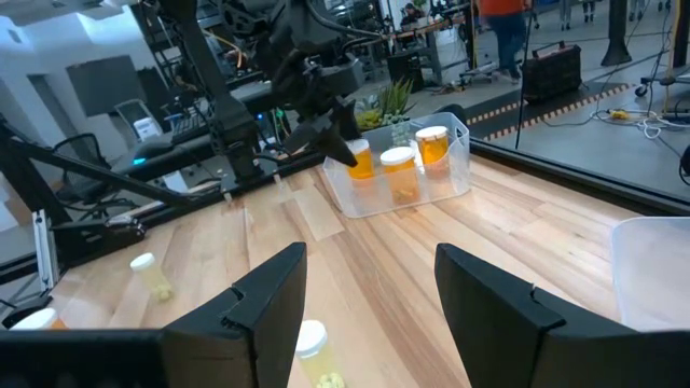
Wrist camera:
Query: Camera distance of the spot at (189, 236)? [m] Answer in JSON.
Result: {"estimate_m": 0.62}
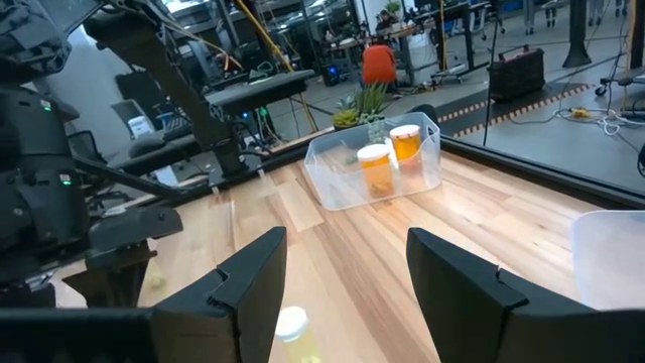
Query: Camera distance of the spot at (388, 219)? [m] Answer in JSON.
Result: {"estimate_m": 0.44}
